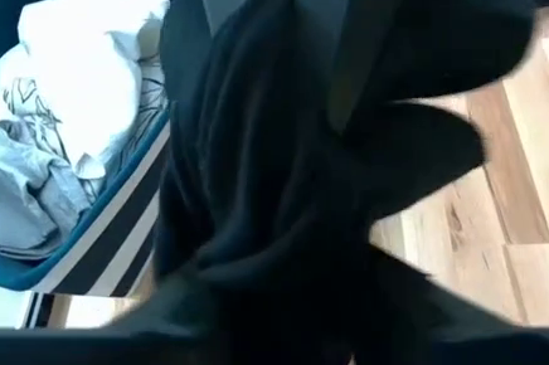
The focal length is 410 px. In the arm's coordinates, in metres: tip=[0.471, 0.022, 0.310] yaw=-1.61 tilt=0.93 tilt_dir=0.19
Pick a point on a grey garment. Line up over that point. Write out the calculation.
Grey garment: at (33, 200)
Where the gripper would land: (291, 249)
Error right in the picture ≈ -0.243 m
Error up in the picture ≈ 0.120 m
Picture right, in the arm's axes = (cos(yaw), sin(yaw)) = (cos(-1.61), sin(-1.61)) = (-0.039, -0.999)
Picture up, in the arm's axes = (-sin(yaw), cos(yaw)) = (0.999, -0.039)
Move = error right · picture right + error up · picture up = -0.243 · (-0.039, -0.999) + 0.120 · (0.999, -0.039) = (0.129, 0.238) m
Goal = tip + move = (0.471, 0.022) + (0.129, 0.238) = (0.600, 0.260) m
Length of the move = √(0.129² + 0.238²) = 0.271 m
Lined up to begin with (within 0.02 m)? 0.271 ≥ 0.02, so no
